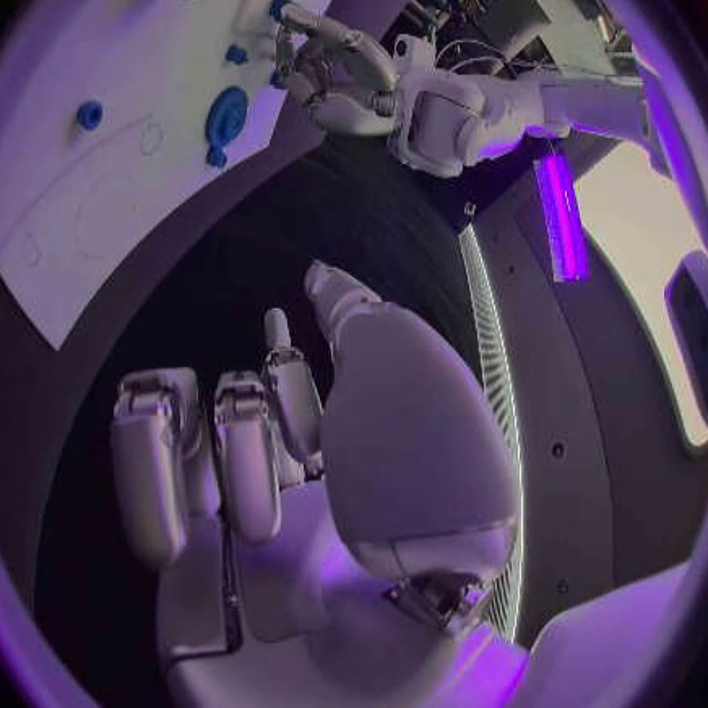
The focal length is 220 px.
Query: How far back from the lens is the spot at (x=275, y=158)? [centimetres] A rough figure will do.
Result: I'd estimate 39 cm.
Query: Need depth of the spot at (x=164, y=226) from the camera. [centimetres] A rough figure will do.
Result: That's 19 cm.
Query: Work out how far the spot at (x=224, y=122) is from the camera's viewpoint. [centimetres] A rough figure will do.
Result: About 16 cm.
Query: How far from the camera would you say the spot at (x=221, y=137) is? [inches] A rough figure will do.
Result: It's roughly 7 in from the lens.
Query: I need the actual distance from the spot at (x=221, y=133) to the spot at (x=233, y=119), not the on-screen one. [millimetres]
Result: About 19 mm apart.
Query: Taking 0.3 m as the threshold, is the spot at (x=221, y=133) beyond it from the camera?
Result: no
